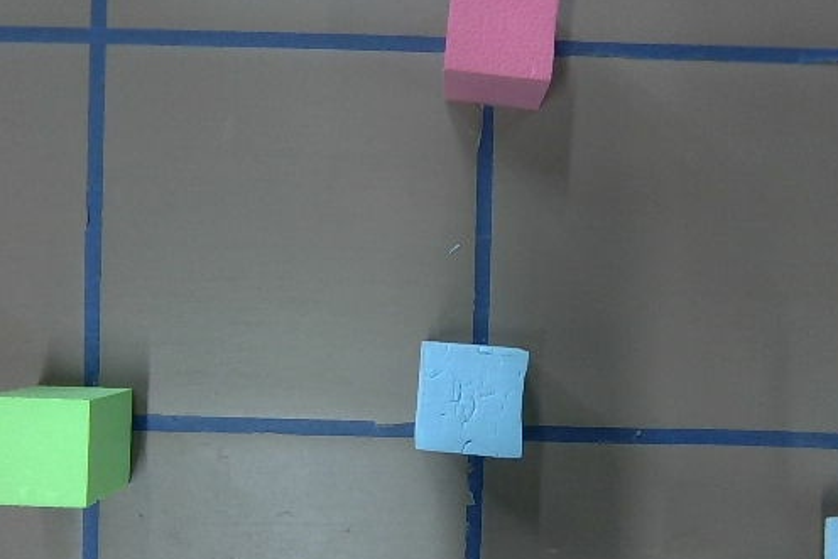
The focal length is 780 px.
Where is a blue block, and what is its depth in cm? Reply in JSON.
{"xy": [470, 382], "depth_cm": 42.8}
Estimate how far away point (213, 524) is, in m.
0.488
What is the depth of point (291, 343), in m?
0.485
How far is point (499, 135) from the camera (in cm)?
48.1
